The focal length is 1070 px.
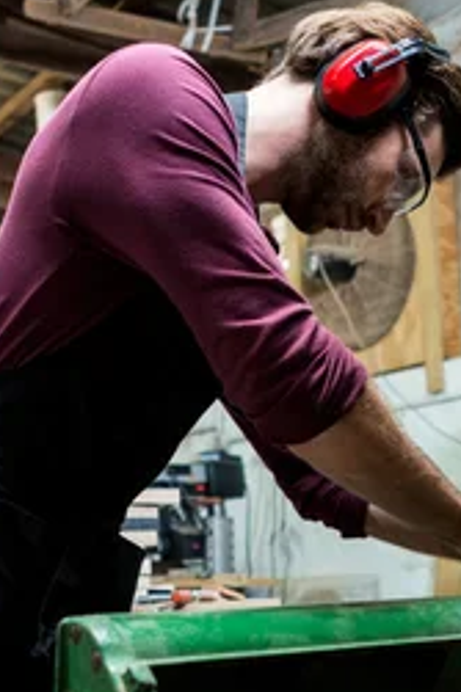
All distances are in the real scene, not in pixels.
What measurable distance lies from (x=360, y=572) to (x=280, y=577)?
59 centimetres

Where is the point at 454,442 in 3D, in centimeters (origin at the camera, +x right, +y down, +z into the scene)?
(92, 40, 442)

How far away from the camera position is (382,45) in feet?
3.92

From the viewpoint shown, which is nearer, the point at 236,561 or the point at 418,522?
the point at 418,522

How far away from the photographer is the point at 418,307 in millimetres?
4626

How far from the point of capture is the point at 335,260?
4.84 meters

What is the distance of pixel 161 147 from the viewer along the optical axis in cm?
95

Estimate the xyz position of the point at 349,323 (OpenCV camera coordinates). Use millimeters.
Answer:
(543, -96, 4934)

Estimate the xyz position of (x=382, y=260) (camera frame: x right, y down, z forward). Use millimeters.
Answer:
(668, -371, 4760)

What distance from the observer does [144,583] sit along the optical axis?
3161 millimetres

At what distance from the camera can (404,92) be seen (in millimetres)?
1239

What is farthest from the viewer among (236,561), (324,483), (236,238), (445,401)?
(236,561)

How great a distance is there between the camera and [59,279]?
1028 millimetres

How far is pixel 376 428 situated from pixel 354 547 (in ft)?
12.9

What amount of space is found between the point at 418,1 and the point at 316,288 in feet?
4.39

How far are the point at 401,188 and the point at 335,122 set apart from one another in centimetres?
16

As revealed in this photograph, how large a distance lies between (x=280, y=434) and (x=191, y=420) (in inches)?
8.2

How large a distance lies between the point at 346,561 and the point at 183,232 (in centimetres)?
412

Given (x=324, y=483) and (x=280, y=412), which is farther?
(x=324, y=483)

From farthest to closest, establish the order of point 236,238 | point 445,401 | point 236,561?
point 236,561 → point 445,401 → point 236,238

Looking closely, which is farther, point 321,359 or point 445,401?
point 445,401

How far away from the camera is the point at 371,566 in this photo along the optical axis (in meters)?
4.69

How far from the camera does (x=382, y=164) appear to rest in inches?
50.5
